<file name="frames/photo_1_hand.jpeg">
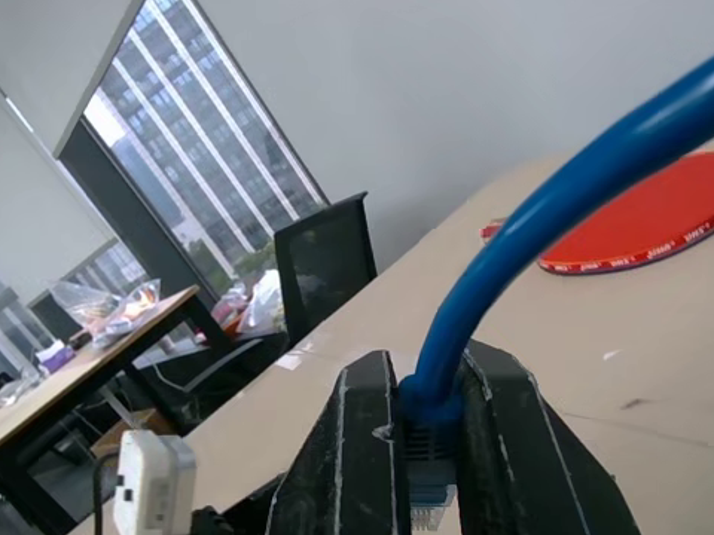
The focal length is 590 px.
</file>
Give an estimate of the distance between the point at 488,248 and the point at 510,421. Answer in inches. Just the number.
0.8

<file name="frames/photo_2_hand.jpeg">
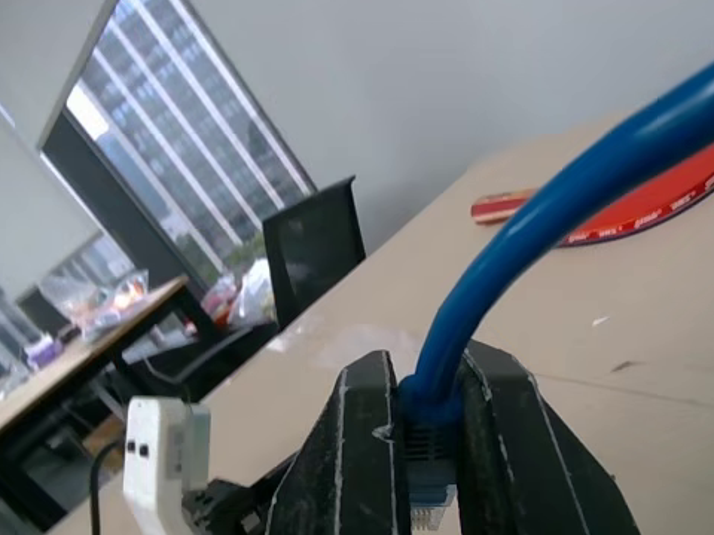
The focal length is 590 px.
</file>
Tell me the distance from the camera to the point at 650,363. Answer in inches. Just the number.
11.0

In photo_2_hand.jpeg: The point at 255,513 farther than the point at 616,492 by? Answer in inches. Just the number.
7.7

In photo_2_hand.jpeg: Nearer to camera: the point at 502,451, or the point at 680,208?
point at 502,451

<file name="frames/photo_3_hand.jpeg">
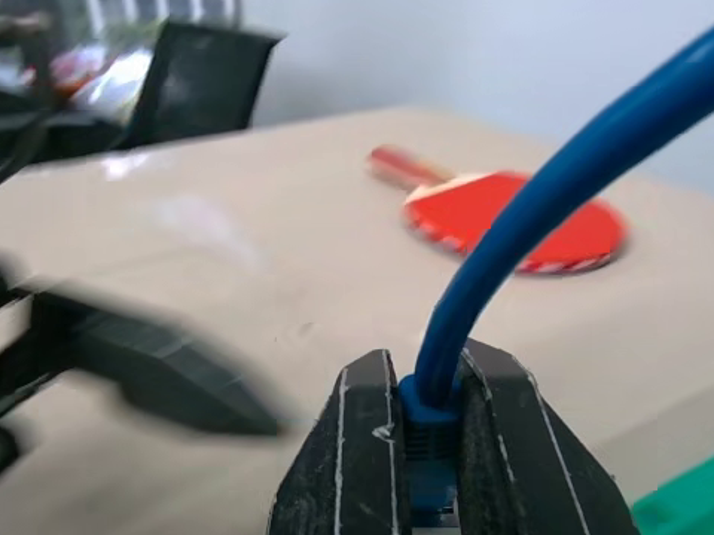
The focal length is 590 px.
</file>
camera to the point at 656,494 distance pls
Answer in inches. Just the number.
5.3

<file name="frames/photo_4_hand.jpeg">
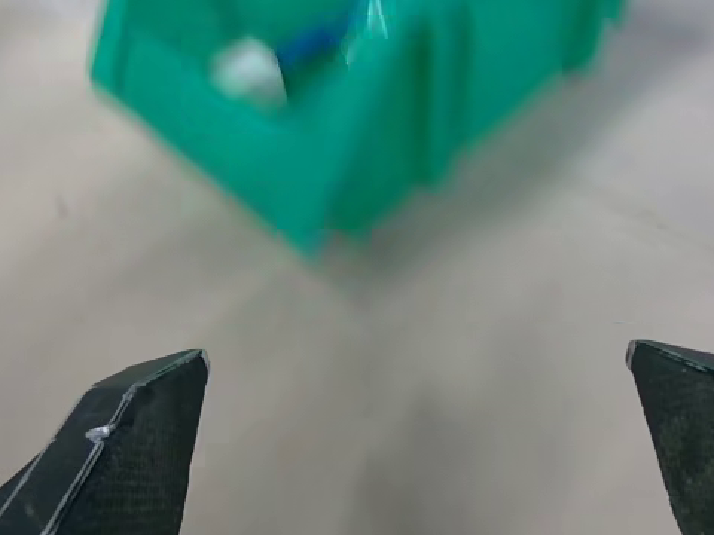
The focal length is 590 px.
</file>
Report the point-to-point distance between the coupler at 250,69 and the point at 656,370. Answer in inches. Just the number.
7.3

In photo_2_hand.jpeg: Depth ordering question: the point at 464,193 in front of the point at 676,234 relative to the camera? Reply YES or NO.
NO.

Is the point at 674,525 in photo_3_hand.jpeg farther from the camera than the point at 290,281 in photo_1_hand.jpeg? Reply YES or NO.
NO.

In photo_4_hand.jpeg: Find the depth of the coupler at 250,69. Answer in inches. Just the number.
8.9

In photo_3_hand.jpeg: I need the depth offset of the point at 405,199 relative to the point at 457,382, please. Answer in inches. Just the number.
16.6

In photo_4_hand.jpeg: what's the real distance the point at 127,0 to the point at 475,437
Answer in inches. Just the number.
7.0

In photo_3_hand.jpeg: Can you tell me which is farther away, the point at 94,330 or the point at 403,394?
point at 94,330

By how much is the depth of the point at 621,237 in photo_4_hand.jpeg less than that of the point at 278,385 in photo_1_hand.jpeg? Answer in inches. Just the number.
17.2

